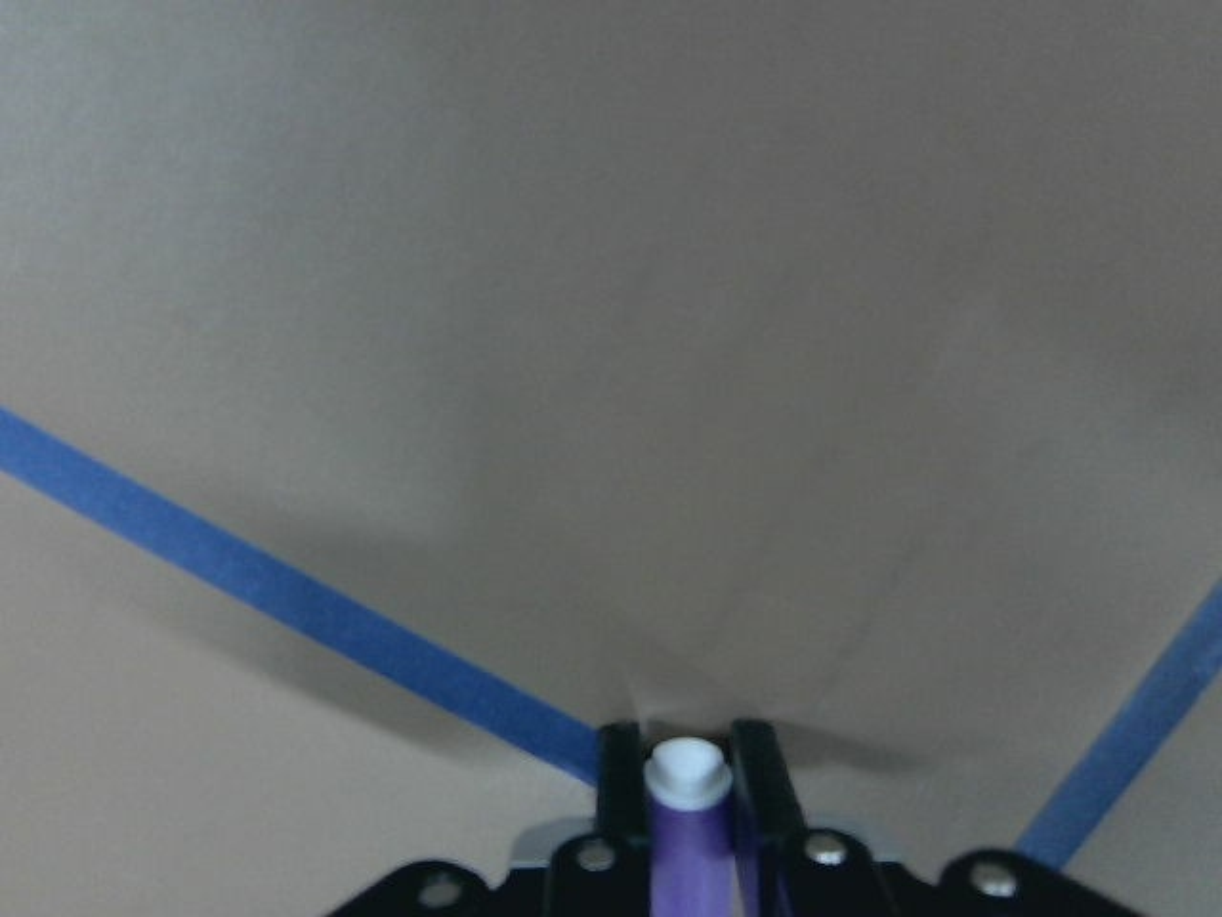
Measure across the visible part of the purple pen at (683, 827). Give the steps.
True size: about 1.1 cm
Opposite edges: (651, 828), (729, 826)
Size in pixels = sqrt((729 - 651)^2 + (828 - 826)^2) = 78 px
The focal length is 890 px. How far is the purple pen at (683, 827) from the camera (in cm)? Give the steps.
Depth = focal length * true size / size in pixels = 890 * 1.1 / 78 = 12.6 cm
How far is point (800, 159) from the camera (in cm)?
13.2
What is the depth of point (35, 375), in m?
0.145
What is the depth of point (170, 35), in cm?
13.2
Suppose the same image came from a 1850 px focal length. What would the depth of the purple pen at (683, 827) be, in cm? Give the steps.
Depth = focal length * true size / size in pixels = 1850 * 1.1 / 78 = 26.1 cm
